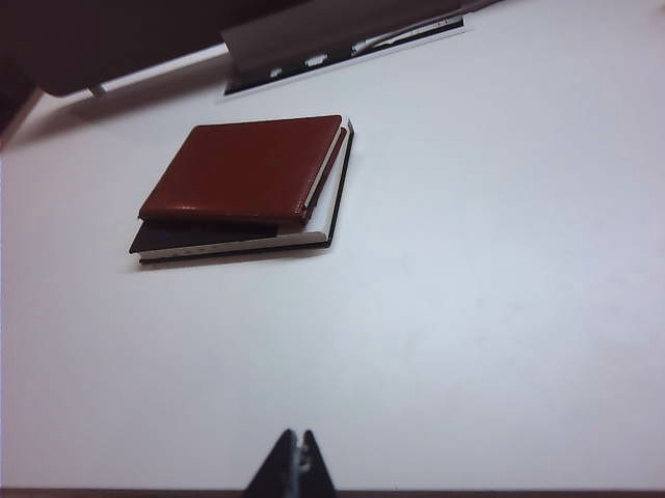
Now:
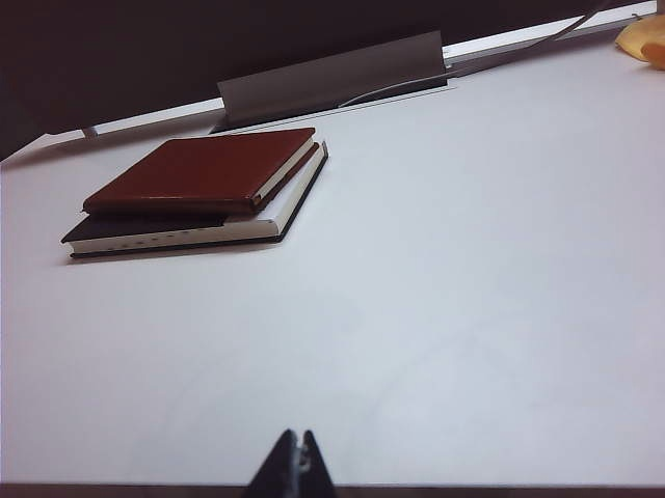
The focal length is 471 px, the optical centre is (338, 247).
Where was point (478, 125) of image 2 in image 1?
[501, 88]
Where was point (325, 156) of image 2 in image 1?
[351, 133]
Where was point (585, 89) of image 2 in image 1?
[609, 37]
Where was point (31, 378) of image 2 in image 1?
[152, 394]
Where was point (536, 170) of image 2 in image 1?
[562, 157]
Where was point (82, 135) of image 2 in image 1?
[90, 94]
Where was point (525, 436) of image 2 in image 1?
[559, 450]
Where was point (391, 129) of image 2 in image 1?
[412, 92]
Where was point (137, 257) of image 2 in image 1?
[201, 263]
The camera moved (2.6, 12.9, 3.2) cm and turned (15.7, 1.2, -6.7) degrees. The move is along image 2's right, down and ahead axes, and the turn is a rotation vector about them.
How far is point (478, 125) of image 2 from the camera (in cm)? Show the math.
Match in image 1: (501, 88)
Lens distortion: small
Without the rotation = (501, 88) rotated by (-15.7, -1.2, 6.7) degrees = (492, 241)
Disparity in y = 241 - 125 = 116 px
Pixels from centre = 241 - 247 = -6 px
Depth = (focal length × move down - pixels from centre × move ahead) / disparity = (471 × 12.9 - (-6) × 3.2) / 116 = (6075.9 - (-19.2)) / 116 = 6095.1 / 116 = 52.5 cm
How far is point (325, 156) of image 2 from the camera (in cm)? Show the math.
Match in image 1: (351, 133)
Lens distortion: small
Without the rotation = (351, 133) rotated by (-15.7, -1.2, 6.7) degrees = (346, 266)
Disparity in y = 266 - 156 = 110 px
Pixels from centre = 266 - 247 = 19 px
Depth = (focal length × move down - pixels from centre × move ahead) / disparity = (471 × 12.9 - 19 × 3.2) / 110 = (6075.9 - 60.8) / 110 = 6015.1 / 110 = 54.7 cm
